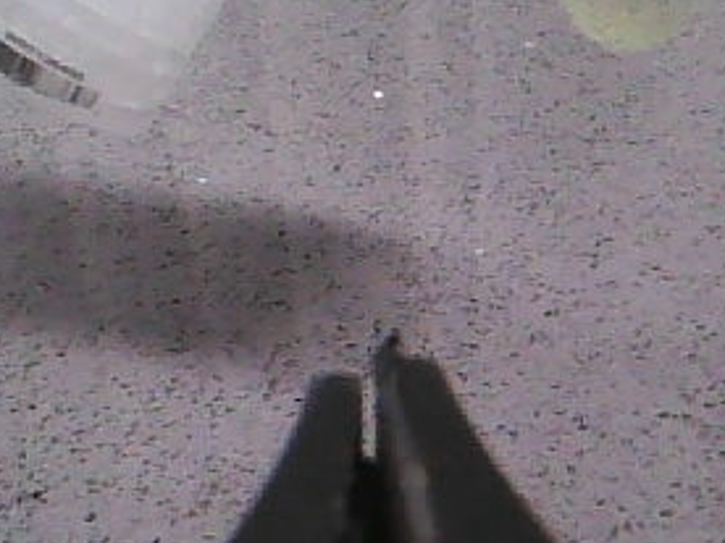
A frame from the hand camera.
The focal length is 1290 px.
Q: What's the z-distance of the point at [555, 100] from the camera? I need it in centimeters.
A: 49.9 cm.
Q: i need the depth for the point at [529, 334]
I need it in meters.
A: 0.390 m.
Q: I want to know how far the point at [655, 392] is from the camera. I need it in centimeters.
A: 36.9 cm.
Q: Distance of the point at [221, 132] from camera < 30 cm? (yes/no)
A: No.
